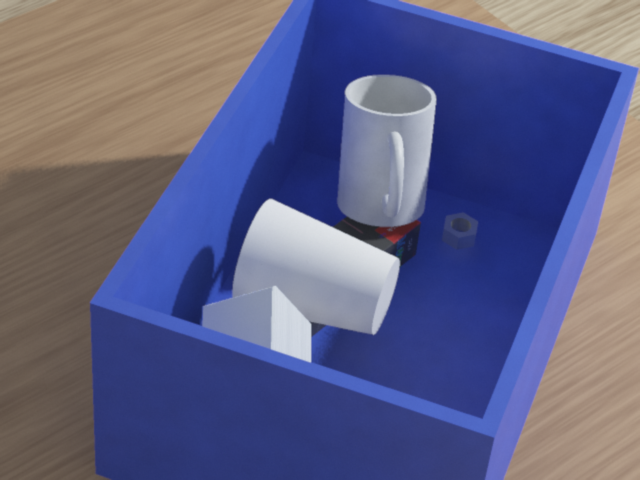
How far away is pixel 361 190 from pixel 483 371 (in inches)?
6.40

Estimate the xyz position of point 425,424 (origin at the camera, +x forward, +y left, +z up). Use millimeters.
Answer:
(1001, -62, -109)

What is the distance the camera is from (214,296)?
1.276 metres

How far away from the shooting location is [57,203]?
1.346 metres

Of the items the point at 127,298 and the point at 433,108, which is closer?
the point at 127,298

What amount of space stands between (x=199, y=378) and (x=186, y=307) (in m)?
0.167

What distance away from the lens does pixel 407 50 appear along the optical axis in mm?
1301

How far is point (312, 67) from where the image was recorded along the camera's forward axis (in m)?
1.346

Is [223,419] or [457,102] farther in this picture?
[457,102]

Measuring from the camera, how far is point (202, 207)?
3.850ft

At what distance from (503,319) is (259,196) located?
210mm

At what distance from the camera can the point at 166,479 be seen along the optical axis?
1.132m

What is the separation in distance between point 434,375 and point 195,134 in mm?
319

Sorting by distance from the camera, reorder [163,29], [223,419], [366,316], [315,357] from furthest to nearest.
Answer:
[163,29] → [315,357] → [366,316] → [223,419]

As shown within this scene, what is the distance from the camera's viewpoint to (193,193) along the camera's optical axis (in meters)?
1.143

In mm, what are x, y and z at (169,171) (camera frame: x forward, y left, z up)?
(1382, 123, 56)

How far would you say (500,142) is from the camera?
132.7 centimetres
